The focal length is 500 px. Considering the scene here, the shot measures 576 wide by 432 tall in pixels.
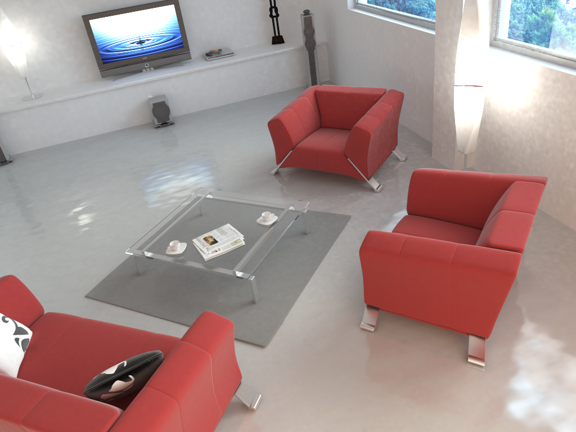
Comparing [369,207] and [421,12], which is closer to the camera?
[369,207]

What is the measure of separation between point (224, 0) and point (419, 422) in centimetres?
681

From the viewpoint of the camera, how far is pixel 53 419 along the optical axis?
2.18 meters

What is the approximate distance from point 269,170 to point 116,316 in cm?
248

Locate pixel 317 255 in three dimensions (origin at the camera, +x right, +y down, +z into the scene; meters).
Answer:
(0.25, 0.33, 4.16)

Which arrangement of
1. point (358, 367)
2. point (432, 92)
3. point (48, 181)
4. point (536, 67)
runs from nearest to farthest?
point (358, 367) → point (536, 67) → point (432, 92) → point (48, 181)

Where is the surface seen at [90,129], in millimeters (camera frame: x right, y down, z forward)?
(-2886, -1264, 7302)

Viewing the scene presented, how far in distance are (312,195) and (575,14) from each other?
264 centimetres

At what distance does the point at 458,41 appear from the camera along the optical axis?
14.5 feet

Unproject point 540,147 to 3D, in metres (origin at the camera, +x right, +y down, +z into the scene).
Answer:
(2.08, -0.56, 4.11)

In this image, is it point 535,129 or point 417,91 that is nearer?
point 535,129

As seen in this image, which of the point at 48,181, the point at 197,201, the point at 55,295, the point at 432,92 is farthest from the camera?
the point at 48,181

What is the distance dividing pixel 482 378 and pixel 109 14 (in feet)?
21.8

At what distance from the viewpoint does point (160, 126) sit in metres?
7.31

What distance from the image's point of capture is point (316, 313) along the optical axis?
11.8ft

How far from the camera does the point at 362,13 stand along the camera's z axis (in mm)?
6426

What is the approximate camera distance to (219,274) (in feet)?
12.3

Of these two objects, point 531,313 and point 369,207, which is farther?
point 369,207

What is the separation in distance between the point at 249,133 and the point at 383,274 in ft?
12.9

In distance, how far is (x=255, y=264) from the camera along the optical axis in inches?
145

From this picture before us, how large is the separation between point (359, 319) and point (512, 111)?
2.32 metres

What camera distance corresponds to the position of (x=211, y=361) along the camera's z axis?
8.36 ft

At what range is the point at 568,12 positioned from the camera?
365cm
